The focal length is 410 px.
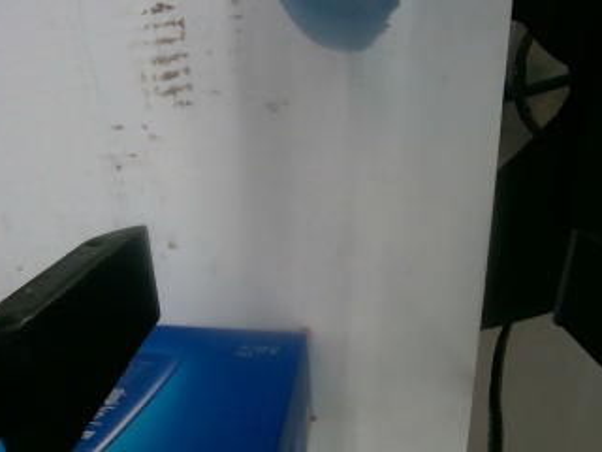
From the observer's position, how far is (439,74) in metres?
0.277

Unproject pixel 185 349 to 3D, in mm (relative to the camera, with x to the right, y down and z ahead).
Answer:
(-94, 101, 334)

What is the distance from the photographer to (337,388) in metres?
0.367

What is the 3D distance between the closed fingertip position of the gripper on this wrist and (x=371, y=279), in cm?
22.5

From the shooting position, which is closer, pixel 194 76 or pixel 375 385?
pixel 194 76

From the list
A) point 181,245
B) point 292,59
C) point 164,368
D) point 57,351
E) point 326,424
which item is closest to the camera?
point 57,351

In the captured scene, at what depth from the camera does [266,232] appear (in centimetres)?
33.1

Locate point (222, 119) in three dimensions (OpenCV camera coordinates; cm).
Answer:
(-5.9, -8.0, 30.9)

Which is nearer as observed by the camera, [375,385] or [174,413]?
[174,413]

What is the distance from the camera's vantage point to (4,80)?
325 millimetres

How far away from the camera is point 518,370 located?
1034 millimetres

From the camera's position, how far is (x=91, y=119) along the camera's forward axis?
0.324m

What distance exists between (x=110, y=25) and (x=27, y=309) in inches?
11.85

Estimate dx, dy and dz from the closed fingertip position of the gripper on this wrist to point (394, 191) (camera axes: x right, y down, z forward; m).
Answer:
(0.057, -0.033, 0.194)

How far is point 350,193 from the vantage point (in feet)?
1.021

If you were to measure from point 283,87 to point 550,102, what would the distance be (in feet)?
2.288

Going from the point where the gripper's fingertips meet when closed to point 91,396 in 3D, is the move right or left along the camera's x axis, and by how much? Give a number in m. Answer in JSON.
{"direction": "left", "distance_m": 0.053}

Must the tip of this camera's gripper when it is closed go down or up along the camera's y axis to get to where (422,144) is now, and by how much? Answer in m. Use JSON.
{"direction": "up", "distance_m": 0.066}

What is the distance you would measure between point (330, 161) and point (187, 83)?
0.121m

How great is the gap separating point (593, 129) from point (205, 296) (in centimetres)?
41.3

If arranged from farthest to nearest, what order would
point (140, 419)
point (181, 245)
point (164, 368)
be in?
point (181, 245) → point (164, 368) → point (140, 419)

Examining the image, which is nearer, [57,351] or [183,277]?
[57,351]

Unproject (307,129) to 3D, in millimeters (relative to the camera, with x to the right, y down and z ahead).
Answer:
(5, -72, 301)

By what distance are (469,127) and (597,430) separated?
1192mm

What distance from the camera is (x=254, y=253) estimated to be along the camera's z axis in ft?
1.111

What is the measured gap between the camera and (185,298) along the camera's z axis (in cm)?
36.2

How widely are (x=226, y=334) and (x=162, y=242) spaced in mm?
96
